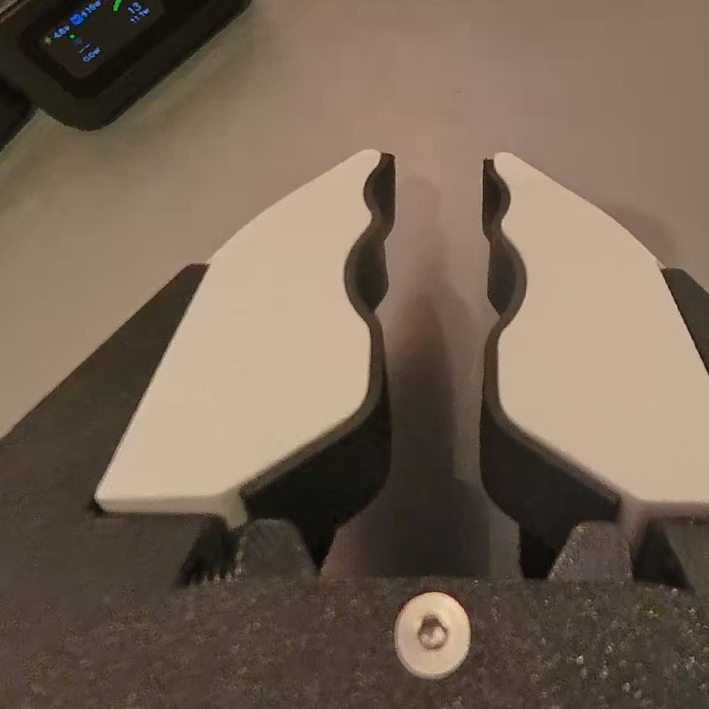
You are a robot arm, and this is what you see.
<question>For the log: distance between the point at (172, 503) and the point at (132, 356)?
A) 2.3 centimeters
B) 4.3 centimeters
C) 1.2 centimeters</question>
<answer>A) 2.3 centimeters</answer>
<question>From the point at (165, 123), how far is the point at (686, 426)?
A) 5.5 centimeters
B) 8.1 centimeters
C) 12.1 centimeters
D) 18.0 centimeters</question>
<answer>D) 18.0 centimeters</answer>
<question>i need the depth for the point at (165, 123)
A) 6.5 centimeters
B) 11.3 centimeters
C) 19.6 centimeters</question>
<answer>C) 19.6 centimeters</answer>
